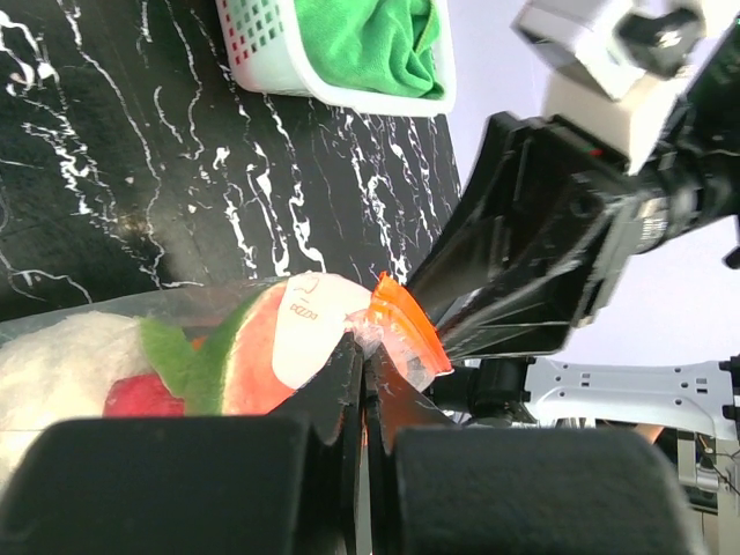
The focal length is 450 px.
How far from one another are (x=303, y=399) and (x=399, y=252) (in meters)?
0.51

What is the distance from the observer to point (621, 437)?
3.3 cm

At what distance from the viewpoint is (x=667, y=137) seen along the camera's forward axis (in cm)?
22.0

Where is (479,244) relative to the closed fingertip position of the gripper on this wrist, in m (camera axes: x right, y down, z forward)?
(0.059, -0.039, 0.092)

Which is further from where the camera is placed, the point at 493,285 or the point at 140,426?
the point at 493,285

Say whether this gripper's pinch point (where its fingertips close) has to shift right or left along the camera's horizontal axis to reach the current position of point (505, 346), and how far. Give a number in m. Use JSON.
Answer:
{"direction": "right", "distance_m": 0.073}

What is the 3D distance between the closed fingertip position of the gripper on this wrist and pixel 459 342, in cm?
8.7

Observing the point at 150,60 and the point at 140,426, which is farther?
the point at 150,60

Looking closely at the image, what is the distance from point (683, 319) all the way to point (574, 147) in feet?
2.18

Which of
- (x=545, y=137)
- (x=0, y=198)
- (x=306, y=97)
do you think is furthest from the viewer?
(x=306, y=97)

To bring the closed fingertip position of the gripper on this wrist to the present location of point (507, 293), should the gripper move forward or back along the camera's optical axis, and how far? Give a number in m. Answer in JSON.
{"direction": "forward", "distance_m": 0.057}

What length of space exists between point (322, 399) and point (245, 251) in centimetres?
31.4

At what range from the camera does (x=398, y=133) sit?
1.952 feet

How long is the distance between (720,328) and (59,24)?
866 mm

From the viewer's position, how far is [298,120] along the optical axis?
1.444 ft

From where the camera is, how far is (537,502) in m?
0.03

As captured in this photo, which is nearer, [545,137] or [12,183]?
[545,137]

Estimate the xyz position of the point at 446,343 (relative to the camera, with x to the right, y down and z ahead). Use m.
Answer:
(0.036, 0.030, 0.218)

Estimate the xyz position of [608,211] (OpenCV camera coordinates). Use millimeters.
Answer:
(91, -27, 171)

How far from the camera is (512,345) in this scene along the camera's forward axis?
238mm

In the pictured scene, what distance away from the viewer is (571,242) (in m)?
0.18

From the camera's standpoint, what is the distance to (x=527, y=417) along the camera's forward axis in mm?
524

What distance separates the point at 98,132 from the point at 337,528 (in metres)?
0.31

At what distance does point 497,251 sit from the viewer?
0.25m

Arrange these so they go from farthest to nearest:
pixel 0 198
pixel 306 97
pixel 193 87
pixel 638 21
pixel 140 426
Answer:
pixel 306 97, pixel 193 87, pixel 0 198, pixel 638 21, pixel 140 426

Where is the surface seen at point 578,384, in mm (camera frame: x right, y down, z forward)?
(227, 113, 492)

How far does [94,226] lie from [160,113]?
96 millimetres
